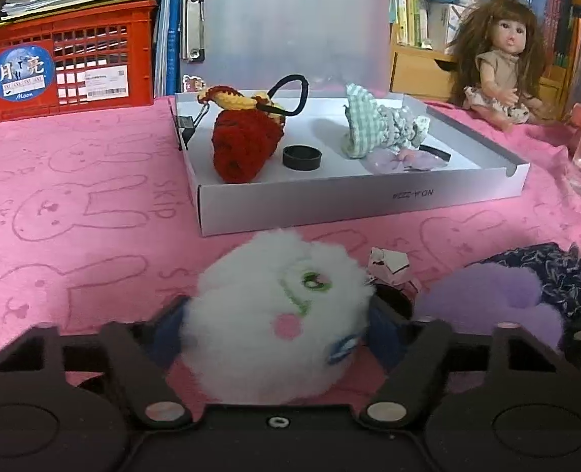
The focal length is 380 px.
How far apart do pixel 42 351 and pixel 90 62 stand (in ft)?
1.50

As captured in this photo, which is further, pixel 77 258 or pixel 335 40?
pixel 335 40

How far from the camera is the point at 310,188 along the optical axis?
23.1 cm

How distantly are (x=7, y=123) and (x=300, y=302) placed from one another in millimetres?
487

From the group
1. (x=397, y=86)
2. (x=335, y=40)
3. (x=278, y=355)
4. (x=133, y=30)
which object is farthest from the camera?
(x=397, y=86)

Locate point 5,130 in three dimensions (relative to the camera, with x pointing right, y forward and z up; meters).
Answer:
(-0.357, 0.362, 0.126)

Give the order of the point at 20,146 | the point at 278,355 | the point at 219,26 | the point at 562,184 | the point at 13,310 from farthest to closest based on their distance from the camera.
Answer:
the point at 219,26
the point at 562,184
the point at 20,146
the point at 13,310
the point at 278,355

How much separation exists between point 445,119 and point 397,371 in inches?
15.59

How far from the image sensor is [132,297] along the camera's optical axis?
17.9cm

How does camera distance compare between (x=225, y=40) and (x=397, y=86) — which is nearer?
(x=225, y=40)

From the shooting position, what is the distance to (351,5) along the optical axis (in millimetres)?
479

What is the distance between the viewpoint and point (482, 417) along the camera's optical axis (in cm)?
5.6

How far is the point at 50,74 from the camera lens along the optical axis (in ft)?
1.28

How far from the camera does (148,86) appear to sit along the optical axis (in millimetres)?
444

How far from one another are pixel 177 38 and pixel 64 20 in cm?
15.8

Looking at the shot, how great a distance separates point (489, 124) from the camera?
0.53m

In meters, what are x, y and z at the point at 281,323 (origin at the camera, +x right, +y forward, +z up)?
(-0.003, 0.125, -0.029)

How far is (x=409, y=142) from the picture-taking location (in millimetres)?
340

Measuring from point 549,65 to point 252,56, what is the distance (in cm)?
71.0

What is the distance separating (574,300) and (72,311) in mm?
260

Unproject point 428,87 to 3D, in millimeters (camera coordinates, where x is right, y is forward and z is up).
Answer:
(241, 590, 253)

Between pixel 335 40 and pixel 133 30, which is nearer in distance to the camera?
pixel 133 30

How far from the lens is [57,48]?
37.5cm
